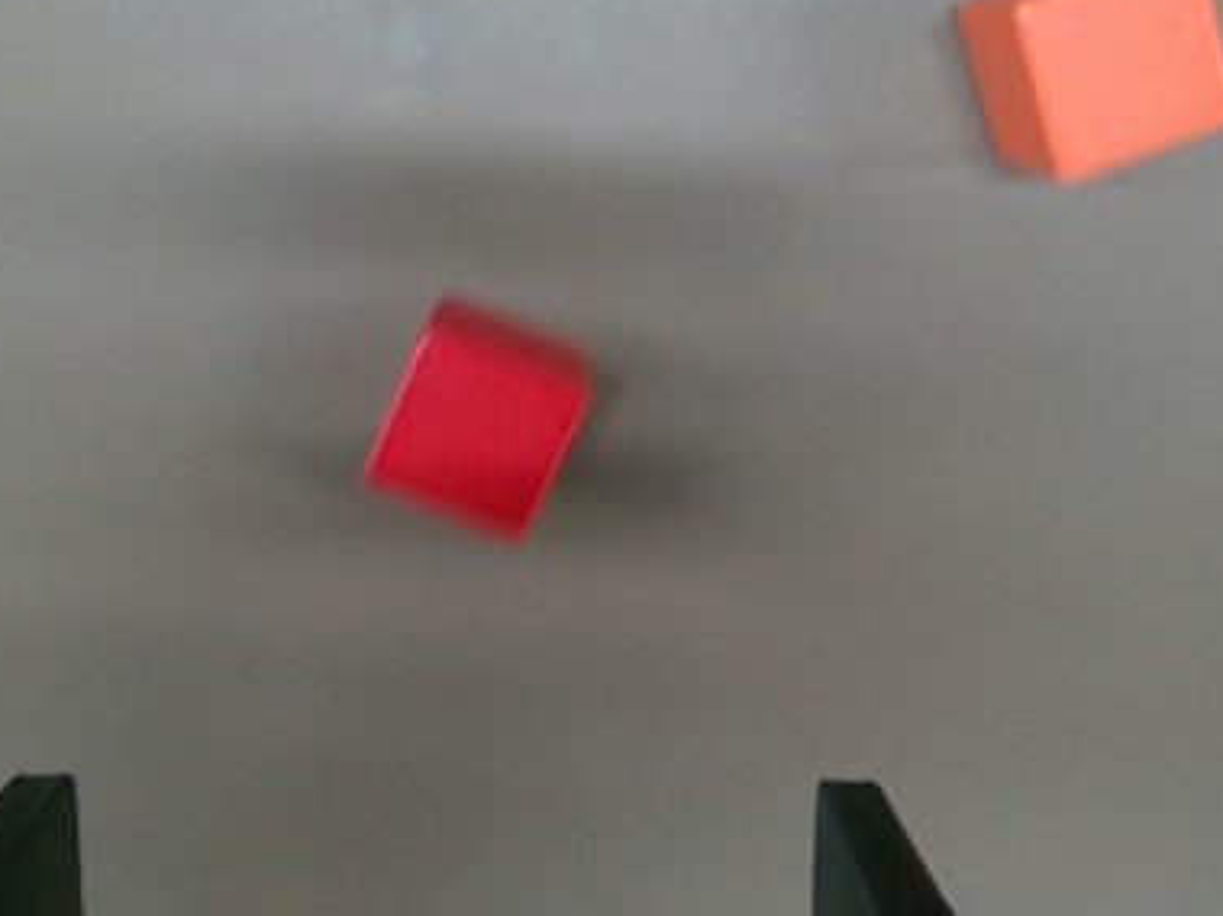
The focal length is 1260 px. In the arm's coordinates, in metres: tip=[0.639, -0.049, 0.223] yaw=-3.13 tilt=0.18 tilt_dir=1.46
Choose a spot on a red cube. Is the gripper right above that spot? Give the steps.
Red cube: at (495, 395)
Going straight down, the gripper lands at: (505, 387)
Offset right in the image ≈ -0.003 m
Offset up in the image ≈ -0.002 m
Image right, in the arm's axes = (cos(yaw), sin(yaw)) = (cos(-3.13), sin(-3.13)) = (-1.000, -0.012)
Image up, in the arm's axes = (-sin(yaw), cos(yaw)) = (0.012, -1.000)
Move = offset right · image right + offset up · image up = -0.003 · (-1.000, -0.012) + (-0.002) · (0.012, -1.000) = (0.003, 0.002) m
Goal = tip + move = (0.639, -0.049) + (0.003, 0.002) = (0.642, -0.047) m
Distance to move = √(0.003² + 0.002²) = 0.004 m
Lined up (within 0.02 m)? 0.004 < 0.02, so yes
